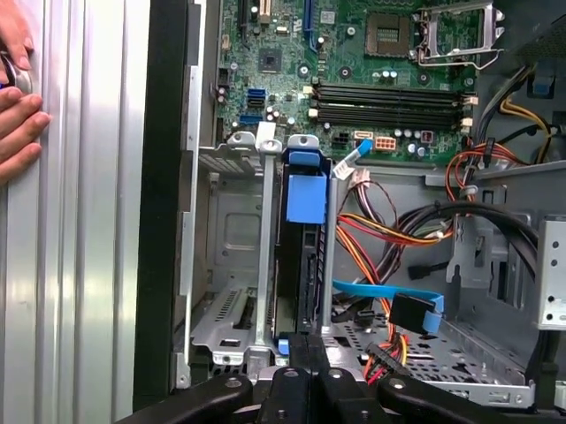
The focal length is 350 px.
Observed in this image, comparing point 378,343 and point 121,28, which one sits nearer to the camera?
point 378,343

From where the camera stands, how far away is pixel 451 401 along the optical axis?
0.325 ft

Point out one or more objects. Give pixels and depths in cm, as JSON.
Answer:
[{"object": "disk", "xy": [306, 264], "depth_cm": 20.0}, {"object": "metal drive cage", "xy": [233, 230], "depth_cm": 35.0}]

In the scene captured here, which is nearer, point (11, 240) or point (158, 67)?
point (158, 67)

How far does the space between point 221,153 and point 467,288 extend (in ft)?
0.863

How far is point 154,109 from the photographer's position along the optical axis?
0.577ft

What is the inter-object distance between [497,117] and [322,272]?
268 millimetres

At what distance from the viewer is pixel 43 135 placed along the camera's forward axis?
34.8cm

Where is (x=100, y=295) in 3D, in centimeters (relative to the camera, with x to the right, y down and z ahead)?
(-18.7, 8.1, 35.5)

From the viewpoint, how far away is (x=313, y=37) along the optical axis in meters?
0.324

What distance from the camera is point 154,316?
0.589 ft

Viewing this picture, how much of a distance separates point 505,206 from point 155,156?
26.4 centimetres

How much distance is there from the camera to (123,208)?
352mm

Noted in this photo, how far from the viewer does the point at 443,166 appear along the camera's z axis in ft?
1.127

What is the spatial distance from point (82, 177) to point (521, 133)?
439mm

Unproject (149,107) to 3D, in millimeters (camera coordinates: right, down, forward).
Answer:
(-67, -55, 176)

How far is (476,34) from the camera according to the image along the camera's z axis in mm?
330

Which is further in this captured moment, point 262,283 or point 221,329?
point 221,329
